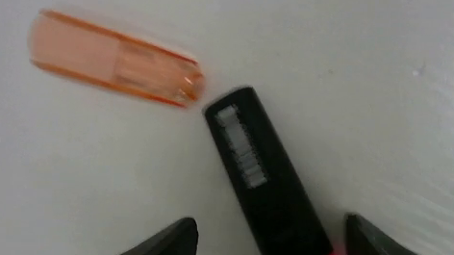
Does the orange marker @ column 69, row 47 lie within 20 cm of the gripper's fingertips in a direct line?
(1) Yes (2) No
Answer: (1)
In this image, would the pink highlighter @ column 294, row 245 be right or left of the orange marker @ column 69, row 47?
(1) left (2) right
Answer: (2)
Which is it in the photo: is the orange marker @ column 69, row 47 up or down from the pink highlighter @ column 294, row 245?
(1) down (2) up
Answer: (2)
